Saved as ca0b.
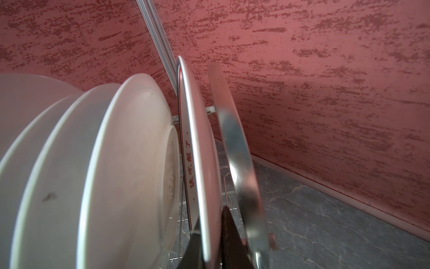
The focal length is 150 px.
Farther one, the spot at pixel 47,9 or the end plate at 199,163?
the spot at pixel 47,9

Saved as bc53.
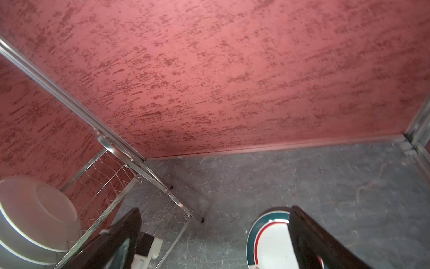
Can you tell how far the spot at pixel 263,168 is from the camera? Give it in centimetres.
58 cm

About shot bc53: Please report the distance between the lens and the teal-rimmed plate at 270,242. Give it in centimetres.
43 cm

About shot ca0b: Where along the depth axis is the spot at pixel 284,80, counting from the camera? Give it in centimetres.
32 cm

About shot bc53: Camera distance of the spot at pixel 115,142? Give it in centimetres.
83 cm

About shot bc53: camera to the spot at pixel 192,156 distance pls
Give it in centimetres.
79 cm

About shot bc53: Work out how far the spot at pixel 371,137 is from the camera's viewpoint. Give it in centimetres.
49 cm

